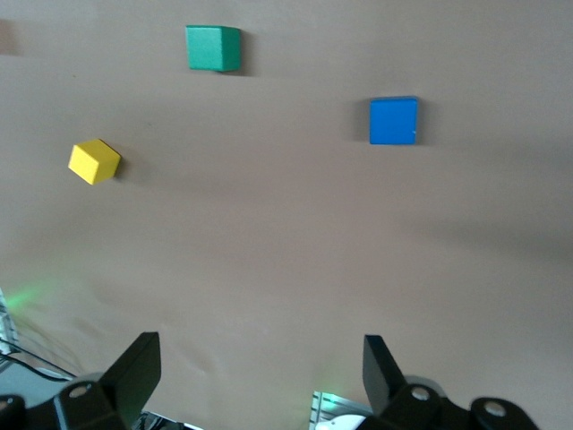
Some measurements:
Lining my fingers up with the blue block at (392, 114) takes a sideways move of 131 mm right.
Lining my fingers up with the green cube takes a sideways move of 77 mm left.
Along where the gripper points, the separation between its tips and the green cube is 280 mm.
